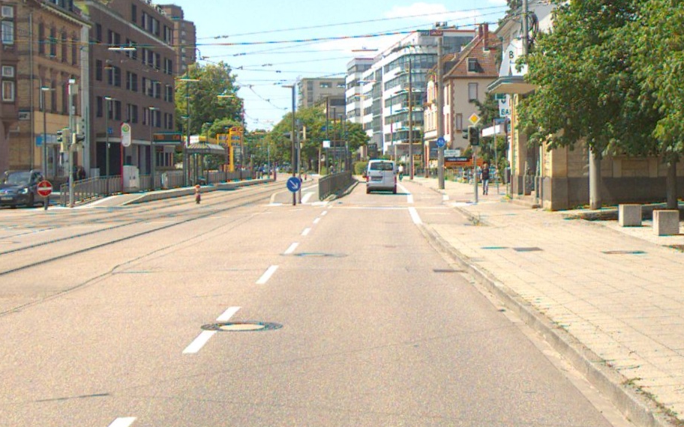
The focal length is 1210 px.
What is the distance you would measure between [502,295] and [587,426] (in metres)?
7.95

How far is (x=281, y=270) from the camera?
61.3 ft

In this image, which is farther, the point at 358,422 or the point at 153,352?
the point at 153,352

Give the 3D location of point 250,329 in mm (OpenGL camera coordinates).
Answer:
(-899, -1087, -11989)

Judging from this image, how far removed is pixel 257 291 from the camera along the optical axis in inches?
610

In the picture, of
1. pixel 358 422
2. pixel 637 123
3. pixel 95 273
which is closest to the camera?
pixel 358 422

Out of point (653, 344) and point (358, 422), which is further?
point (653, 344)

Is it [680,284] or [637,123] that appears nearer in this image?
[680,284]

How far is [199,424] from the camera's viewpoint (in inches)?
290

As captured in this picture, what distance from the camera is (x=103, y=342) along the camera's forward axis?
432 inches

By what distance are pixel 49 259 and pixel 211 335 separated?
1216cm

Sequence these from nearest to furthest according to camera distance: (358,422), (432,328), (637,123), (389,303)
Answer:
(358,422), (432,328), (389,303), (637,123)

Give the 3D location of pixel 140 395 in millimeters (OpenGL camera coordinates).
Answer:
(-1358, -1170, -8308)

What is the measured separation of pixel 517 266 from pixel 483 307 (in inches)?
183

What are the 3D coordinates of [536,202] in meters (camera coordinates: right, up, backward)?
(6.86, 0.37, -42.35)

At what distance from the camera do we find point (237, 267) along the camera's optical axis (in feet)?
64.4

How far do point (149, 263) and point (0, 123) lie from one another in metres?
58.4

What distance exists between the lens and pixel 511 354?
10.4 m

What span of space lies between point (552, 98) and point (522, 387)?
24.1 meters

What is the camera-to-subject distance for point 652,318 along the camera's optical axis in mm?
11452

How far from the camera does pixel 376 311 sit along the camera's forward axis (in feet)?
43.7

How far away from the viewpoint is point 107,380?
351 inches

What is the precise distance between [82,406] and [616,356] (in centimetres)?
401
